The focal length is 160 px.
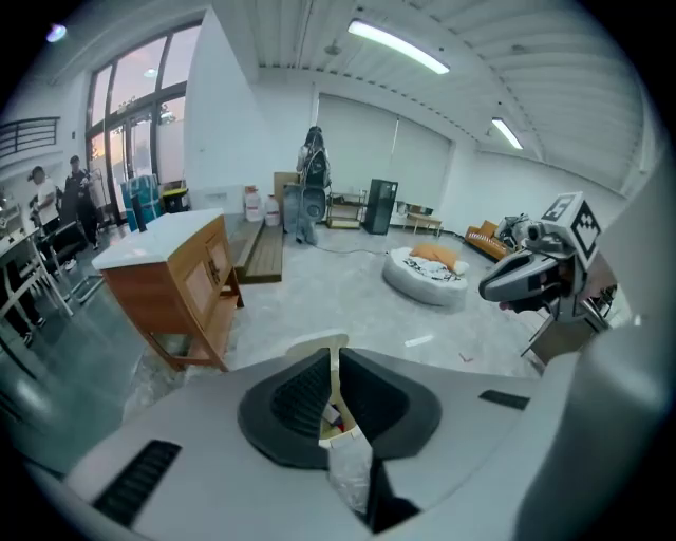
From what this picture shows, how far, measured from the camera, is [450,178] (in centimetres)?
324.0

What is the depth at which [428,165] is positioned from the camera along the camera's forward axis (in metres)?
3.110

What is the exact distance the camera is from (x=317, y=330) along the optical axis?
109.4 centimetres

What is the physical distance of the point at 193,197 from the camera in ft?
6.805

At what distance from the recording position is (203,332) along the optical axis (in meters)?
0.530

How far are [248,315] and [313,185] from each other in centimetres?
174.8

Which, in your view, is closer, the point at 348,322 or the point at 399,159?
the point at 348,322

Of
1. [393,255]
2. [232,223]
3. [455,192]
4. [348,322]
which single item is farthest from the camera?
[455,192]

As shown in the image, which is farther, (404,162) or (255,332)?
(404,162)

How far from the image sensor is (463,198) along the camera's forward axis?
360.1 centimetres

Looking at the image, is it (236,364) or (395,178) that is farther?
(395,178)

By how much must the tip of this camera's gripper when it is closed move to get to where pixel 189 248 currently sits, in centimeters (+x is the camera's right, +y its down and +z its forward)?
(-56.0, -14.1, 36.9)

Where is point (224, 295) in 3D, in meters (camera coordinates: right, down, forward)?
(-0.827, 0.176, 1.048)

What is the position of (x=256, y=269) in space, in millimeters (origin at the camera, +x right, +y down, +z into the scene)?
(-760, -17, 1443)

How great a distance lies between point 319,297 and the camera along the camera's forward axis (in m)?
1.381

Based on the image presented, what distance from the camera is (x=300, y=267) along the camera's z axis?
1741mm

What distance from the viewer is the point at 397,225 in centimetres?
372.4

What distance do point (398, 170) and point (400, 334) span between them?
3.469m

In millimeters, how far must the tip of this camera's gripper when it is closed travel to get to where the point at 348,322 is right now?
1124

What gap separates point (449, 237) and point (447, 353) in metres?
4.184

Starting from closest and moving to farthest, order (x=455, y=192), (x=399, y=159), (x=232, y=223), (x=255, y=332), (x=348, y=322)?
(x=255, y=332) → (x=348, y=322) → (x=232, y=223) → (x=399, y=159) → (x=455, y=192)

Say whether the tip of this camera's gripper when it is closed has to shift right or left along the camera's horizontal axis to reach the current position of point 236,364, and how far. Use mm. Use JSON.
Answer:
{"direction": "left", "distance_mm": 598}

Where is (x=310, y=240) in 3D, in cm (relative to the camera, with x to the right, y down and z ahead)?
(-37.5, -46.9, 233.0)

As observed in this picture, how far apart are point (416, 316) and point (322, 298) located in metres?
0.851

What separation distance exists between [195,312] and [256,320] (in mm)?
612

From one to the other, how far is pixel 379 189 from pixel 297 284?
226.6 centimetres

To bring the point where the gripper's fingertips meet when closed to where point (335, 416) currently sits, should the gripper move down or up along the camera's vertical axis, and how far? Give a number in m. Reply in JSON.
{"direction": "down", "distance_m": 0.610}
